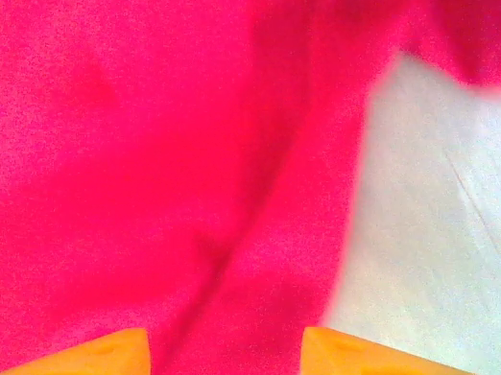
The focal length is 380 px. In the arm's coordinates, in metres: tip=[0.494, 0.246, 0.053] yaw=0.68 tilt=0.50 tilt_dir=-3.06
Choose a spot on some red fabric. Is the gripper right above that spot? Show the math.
Red fabric: at (138, 141)
Spot straight below the gripper: (263, 298)
Offset right in the picture ≈ -0.044 m
Offset up in the picture ≈ 0.050 m
Picture right, in the arm's axes = (cos(yaw), sin(yaw)) = (cos(0.68), sin(0.68)) = (0.778, 0.629)
Picture up, in the arm's axes = (-sin(yaw), cos(yaw)) = (-0.629, 0.778)
Move = offset right × picture right + offset up × picture up = -0.044 × (0.778, 0.629) + 0.050 × (-0.629, 0.778) = (-0.066, 0.011) m
Goal = tip + move = (0.494, 0.246) + (-0.066, 0.011) = (0.428, 0.257) m
Distance to move = √((-0.066)² + 0.011²) = 0.067 m
Lined up (within 0.02 m)? 0.067 ≥ 0.02, so no
